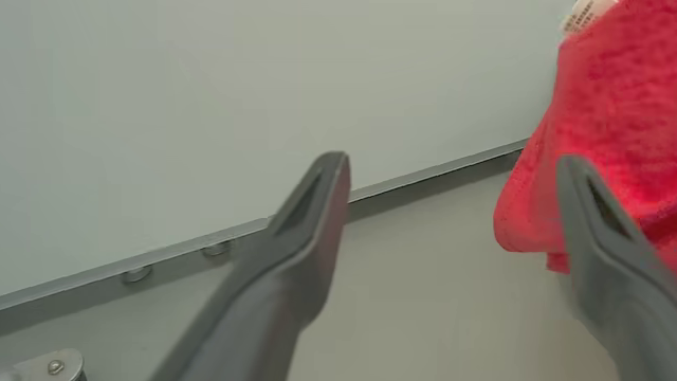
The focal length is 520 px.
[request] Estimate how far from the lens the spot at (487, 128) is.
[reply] Approx. 785 millimetres.
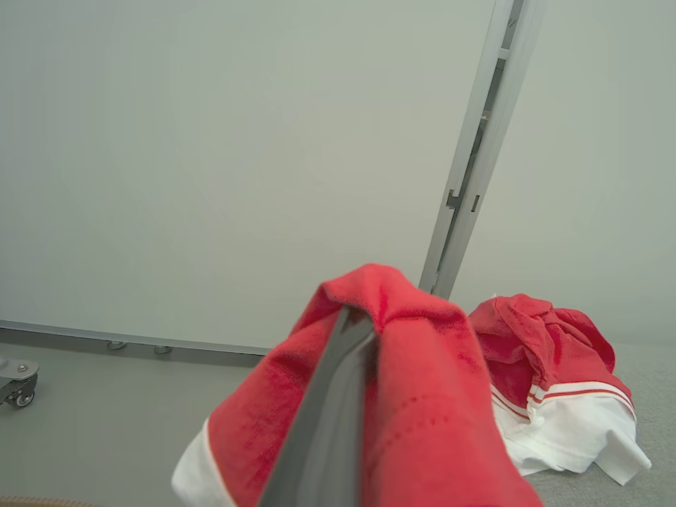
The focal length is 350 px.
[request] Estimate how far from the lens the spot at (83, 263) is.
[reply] Approx. 708 millimetres.
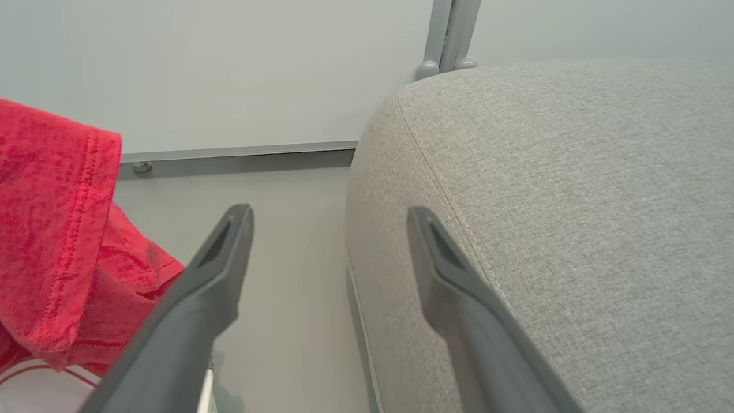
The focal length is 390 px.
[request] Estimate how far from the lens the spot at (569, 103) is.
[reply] Approx. 339 millimetres.
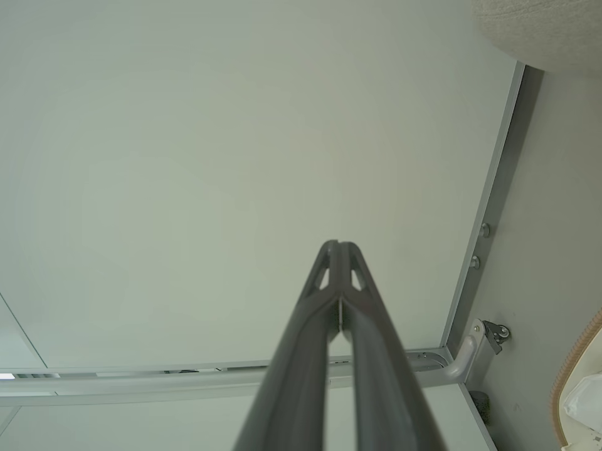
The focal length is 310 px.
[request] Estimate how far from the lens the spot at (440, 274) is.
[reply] Approx. 780 millimetres.
